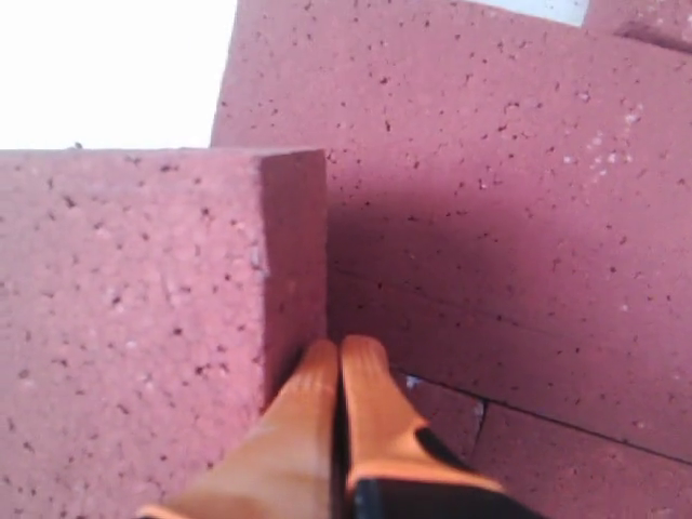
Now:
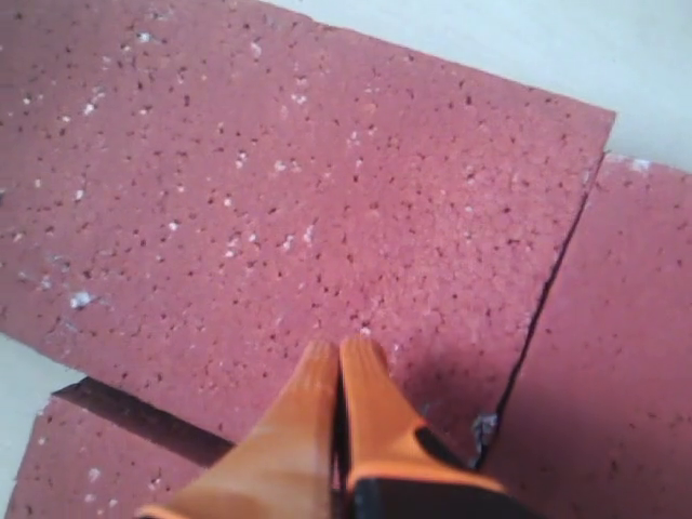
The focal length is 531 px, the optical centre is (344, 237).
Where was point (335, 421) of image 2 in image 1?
on the gripper
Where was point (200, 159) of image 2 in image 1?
out of view
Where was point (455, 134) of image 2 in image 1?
out of view
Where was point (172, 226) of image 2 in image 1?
out of view
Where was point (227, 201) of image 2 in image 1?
out of view
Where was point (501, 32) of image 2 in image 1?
out of view
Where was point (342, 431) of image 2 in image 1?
on the gripper
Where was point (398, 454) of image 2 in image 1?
on the gripper
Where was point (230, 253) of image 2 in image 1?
out of view
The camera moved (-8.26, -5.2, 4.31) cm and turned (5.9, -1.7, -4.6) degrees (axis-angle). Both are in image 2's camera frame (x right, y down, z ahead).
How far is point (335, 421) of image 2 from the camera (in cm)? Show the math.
Match in image 1: it moves with the camera, so can't triangulate
Depth ≈ 9.4 cm
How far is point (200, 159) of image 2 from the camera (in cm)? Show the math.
Match in image 1: out of view, so can't triangulate
Depth ≈ 15.4 cm
